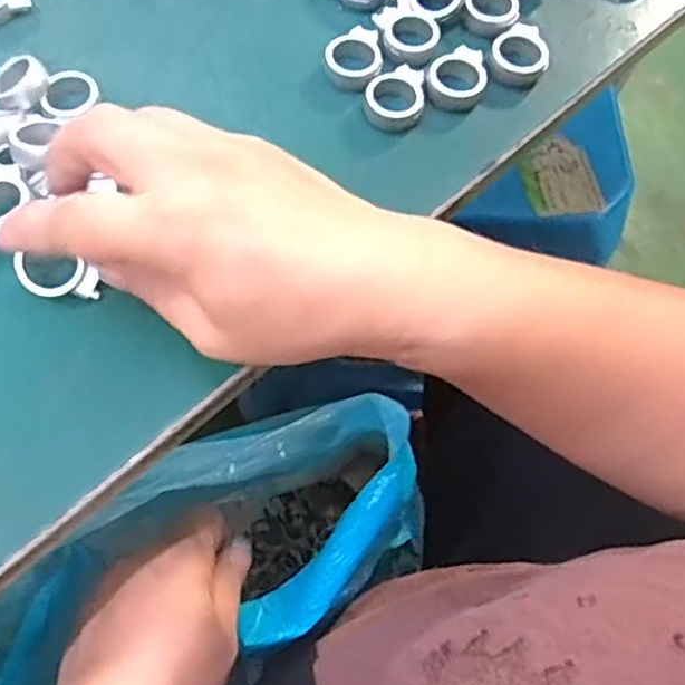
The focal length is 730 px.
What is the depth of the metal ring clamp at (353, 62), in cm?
33.3
